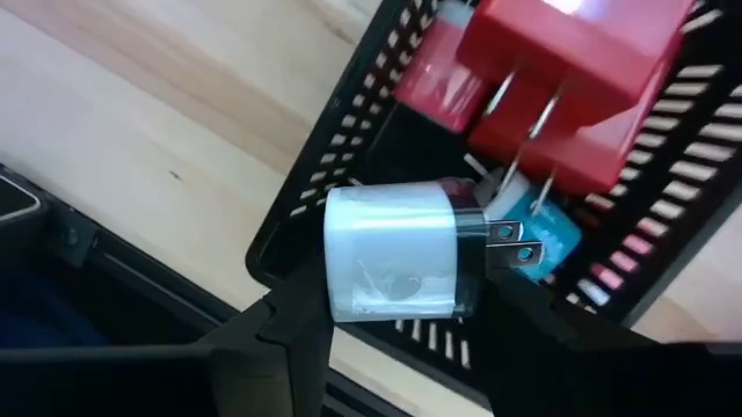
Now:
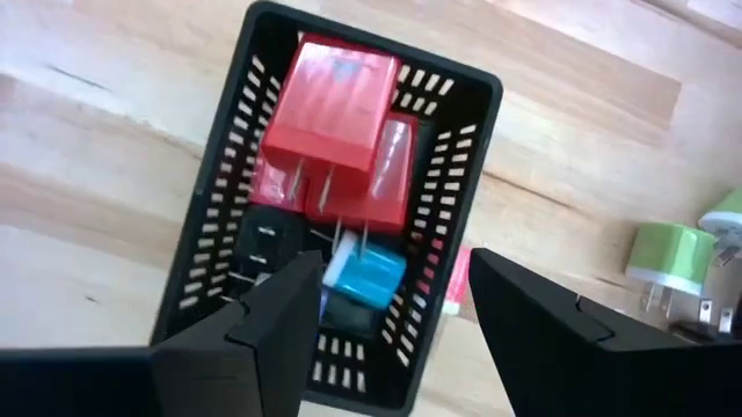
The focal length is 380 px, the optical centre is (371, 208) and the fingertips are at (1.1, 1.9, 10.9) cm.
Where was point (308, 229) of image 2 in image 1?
[464, 155]
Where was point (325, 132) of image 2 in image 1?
[594, 18]
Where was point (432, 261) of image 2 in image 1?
[634, 247]
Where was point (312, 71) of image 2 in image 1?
out of view
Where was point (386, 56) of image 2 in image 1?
out of view
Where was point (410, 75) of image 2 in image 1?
out of view
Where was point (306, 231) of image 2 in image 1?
[459, 158]
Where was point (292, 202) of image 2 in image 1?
[455, 115]
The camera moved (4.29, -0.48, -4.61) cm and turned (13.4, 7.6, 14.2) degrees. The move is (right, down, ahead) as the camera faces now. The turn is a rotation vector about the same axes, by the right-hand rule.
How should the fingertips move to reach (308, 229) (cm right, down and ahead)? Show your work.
In image 1: (464, 155)
Lens distortion: small
Without the rotation = (464, 155) rotated by (-13.4, -7.6, -14.2) degrees = (407, 229)
Parallax in x = 407 − 308 = 99 px
Pixels from centre = 407 − 371 = 36 px
Depth = (focal length × move right − pixels from centre × move ahead) / parallax = (380 × 4.29 − 36 × (-4.61)) / 99 = (1630.2 − (-165.96)) / 99 = 1796.16 / 99 = 18.1 cm
Right of the camera = (x − centre x) × depth / focal length = (308 − 371) × 18.1 / 380 = -3.0 cm
Down from the camera = (y − centre y) × depth / focal length = (229 − 208) × 18.1 / 380 = 1.0 cm
From the fingertips = (right, down, depth) − fingertips = (-3.0, 1.0, 18.1) − (1.1, 1.9, 10.9) = (-4.1, -0.9, 7.2) cm
Between the fingers? no
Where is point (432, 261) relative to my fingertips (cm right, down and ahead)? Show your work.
In image 1: (634, 247)
Lens distortion: small
Without the rotation = (634, 247) rotated by (-13.4, -7.6, -14.2) degrees = (584, 275)
Parallax in x = 584 − 432 = 152 px
Pixels from centre = 584 − 371 = 213 px
Depth = (focal length × move right − pixels from centre × move ahead) / parallax = (380 × 4.29 − 213 × (-4.61)) / 152 = (1630.2 − (-981.93)) / 152 = 2612.13 / 152 = 17.2 cm
Right of the camera = (x − centre x) × depth / focal length = (432 − 371) × 17.2 / 380 = 2.8 cm
Down from the camera = (y − centre y) × depth / focal length = (261 − 208) × 17.2 / 380 = 2.4 cm
From the fingertips = (right, down, depth) − fingertips = (2.8, 2.4, 17.2) − (1.1, 1.9, 10.9) = (1.7, 0.5, 6.3) cm
Between the fingers? no
